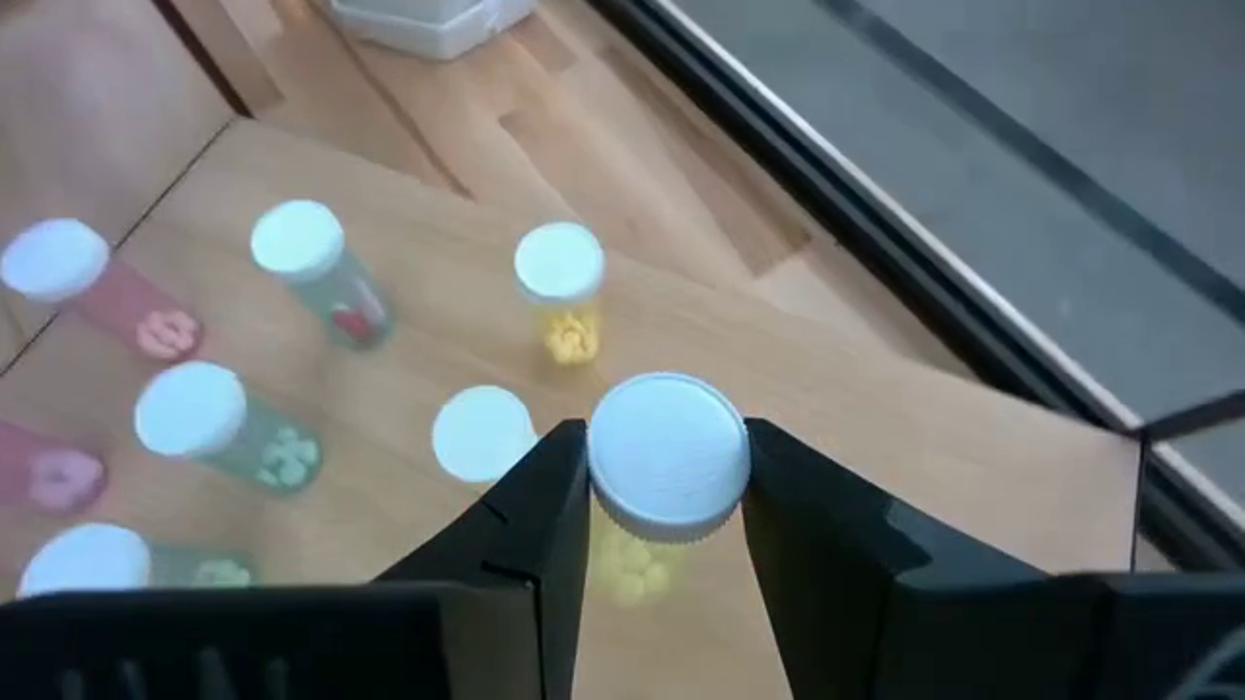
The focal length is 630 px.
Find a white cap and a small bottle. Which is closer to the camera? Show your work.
White cap: pixel (668, 434), depth ≈ 9.6 cm
Small bottle: pixel (300, 251), depth ≈ 18.8 cm
Depths: 9.6 < 18.8
Closer: white cap
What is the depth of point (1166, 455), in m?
0.26
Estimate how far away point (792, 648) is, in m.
0.09
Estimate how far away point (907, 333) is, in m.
0.29
